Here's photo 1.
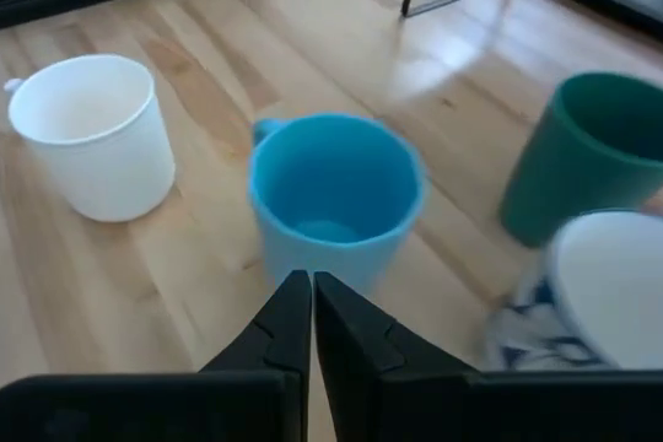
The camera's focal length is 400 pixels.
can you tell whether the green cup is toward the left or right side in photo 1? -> right
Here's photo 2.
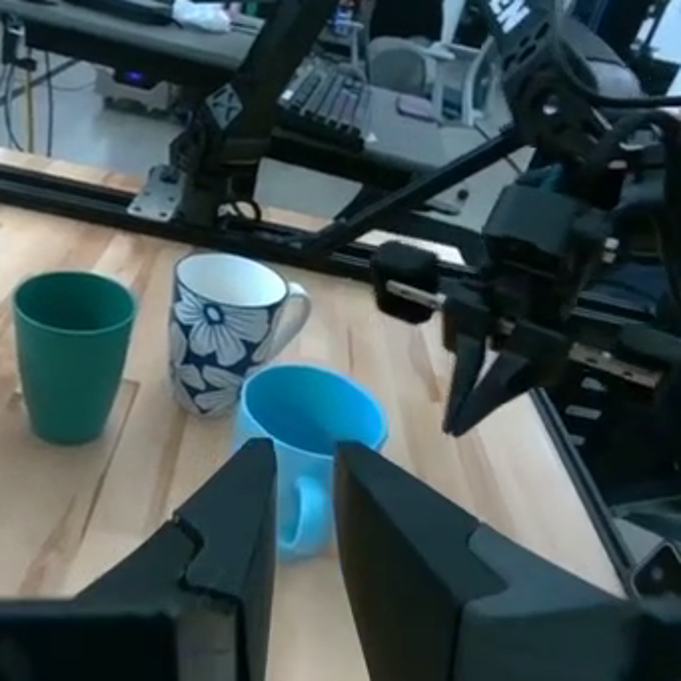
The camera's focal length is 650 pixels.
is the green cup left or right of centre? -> left
